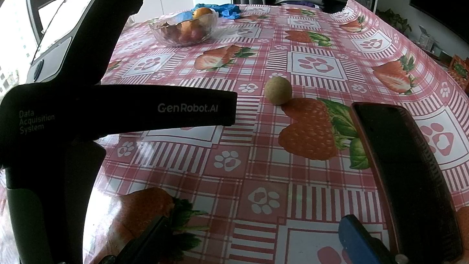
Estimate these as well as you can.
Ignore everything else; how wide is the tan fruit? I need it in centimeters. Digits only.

2.5

